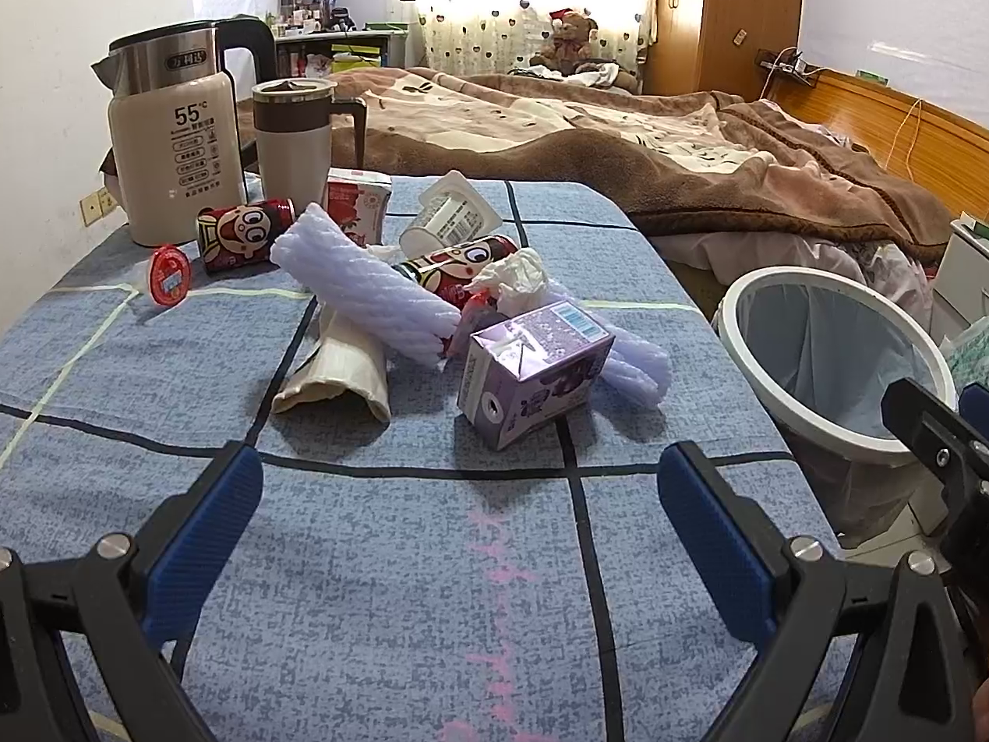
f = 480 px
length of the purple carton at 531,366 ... 82 millimetres
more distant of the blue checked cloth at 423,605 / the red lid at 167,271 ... the red lid
